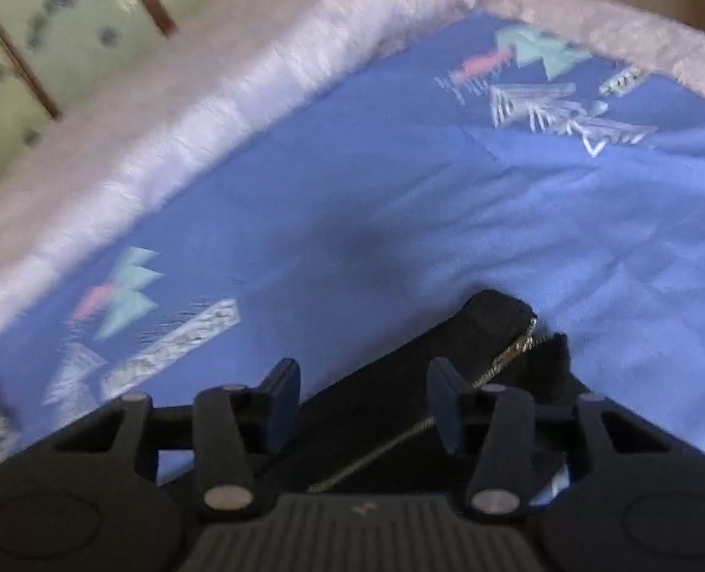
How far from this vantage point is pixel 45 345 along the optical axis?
0.516 m

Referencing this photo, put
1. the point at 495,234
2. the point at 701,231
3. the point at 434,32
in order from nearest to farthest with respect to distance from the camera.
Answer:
the point at 701,231, the point at 495,234, the point at 434,32

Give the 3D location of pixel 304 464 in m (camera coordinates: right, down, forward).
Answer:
(-0.028, 0.105, 0.250)

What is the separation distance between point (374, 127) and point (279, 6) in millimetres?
376

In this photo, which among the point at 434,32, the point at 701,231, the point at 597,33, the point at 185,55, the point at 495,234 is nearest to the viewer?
the point at 701,231

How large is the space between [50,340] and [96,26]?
1.655 m

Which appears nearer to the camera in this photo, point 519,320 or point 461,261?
point 519,320

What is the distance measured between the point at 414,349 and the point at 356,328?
0.219 ft

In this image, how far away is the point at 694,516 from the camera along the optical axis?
0.143ft

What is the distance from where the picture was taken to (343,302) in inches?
13.47

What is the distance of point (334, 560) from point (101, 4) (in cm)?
211.3

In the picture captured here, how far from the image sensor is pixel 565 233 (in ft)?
0.940

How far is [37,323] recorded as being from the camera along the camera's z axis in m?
0.572

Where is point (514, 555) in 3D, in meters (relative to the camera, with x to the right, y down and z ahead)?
(0.020, 0.034, 0.046)

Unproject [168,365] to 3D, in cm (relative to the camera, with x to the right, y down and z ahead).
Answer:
(-16.8, 7.3, 38.4)

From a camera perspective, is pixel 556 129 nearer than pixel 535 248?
No

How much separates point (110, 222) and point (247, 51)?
12.97 inches

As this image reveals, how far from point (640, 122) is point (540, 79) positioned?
0.435ft

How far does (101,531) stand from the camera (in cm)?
4.7

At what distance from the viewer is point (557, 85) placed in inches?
15.29

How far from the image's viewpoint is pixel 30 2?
1.258 metres

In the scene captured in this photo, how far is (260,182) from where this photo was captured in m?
0.511

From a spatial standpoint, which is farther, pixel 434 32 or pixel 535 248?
pixel 434 32
